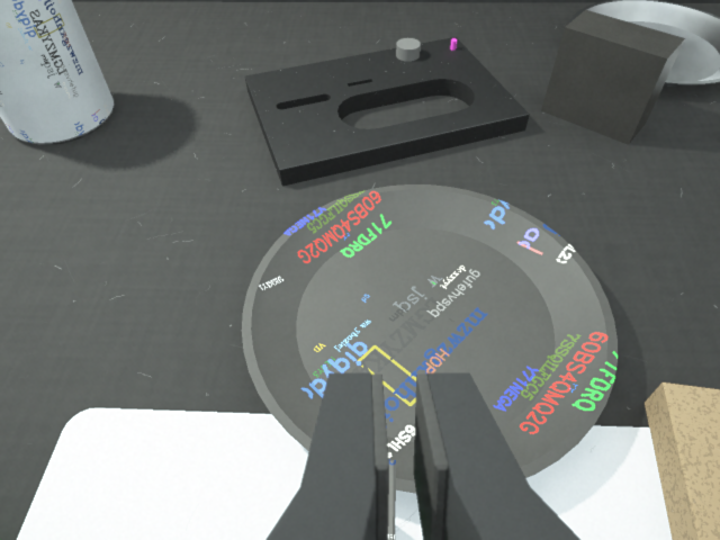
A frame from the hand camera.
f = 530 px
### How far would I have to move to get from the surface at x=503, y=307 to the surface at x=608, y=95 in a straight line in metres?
0.182

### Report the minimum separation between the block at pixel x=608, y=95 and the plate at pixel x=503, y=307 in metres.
0.120

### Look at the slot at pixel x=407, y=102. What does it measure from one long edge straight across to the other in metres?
0.044

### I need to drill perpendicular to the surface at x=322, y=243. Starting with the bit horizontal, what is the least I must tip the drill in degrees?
61

